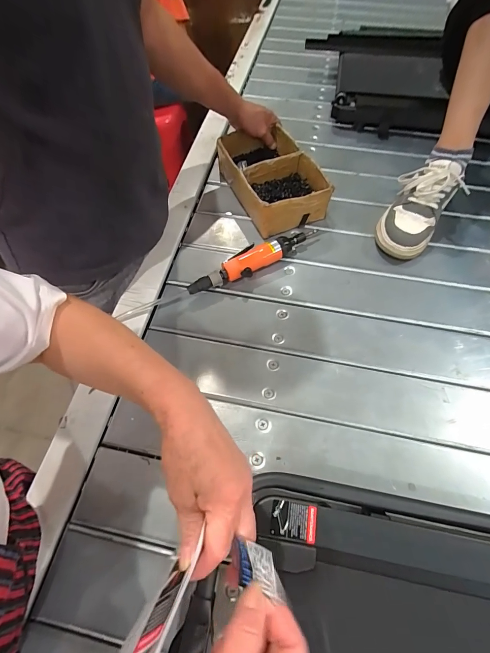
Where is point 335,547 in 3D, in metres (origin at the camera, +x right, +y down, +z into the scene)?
(0.099, 0.242, 0.343)

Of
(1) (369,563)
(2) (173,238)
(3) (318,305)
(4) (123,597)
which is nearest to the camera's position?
(1) (369,563)

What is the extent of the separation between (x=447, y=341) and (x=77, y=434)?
620 millimetres

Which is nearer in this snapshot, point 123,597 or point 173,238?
point 123,597

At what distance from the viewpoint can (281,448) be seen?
0.455 m

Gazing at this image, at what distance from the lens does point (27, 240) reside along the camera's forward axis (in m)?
0.459

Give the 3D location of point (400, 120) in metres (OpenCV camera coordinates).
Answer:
(0.418, -0.555, 0.847)

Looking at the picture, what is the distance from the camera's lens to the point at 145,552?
0.398 meters

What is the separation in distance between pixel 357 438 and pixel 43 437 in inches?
44.47

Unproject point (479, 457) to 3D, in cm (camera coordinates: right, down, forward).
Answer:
(33.9, 19.0, 45.6)

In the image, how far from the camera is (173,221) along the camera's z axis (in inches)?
27.30

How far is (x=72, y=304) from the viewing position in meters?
0.295

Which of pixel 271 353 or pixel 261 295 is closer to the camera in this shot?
pixel 271 353

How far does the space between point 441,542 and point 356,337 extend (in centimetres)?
29.8

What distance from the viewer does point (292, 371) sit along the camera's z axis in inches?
20.42

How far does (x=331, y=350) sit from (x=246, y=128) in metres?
0.554

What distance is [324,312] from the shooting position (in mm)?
575

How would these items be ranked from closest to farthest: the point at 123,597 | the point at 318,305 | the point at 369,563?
the point at 369,563, the point at 123,597, the point at 318,305

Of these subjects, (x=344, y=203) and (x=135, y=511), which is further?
(x=344, y=203)

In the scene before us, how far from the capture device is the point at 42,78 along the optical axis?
12.48 inches

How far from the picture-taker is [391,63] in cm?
98.4

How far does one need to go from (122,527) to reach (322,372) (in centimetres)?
35.9

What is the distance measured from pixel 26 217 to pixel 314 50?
107.3cm
